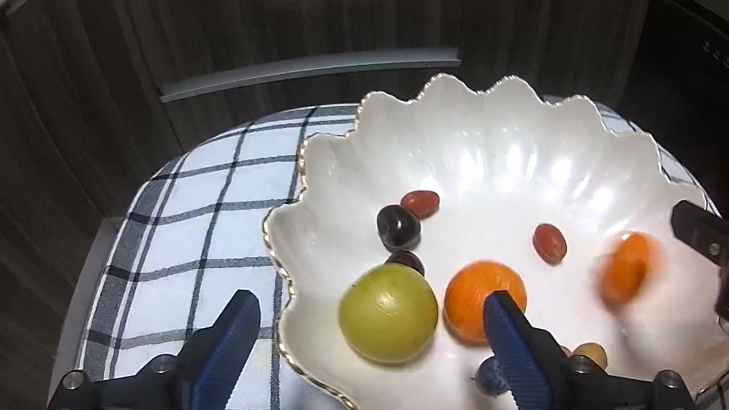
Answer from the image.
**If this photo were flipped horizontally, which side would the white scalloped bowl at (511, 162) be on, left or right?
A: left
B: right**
A

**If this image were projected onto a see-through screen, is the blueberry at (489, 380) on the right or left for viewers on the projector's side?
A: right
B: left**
A

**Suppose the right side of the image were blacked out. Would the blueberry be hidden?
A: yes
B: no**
A

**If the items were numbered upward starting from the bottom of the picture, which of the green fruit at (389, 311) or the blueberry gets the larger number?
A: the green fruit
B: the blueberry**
A

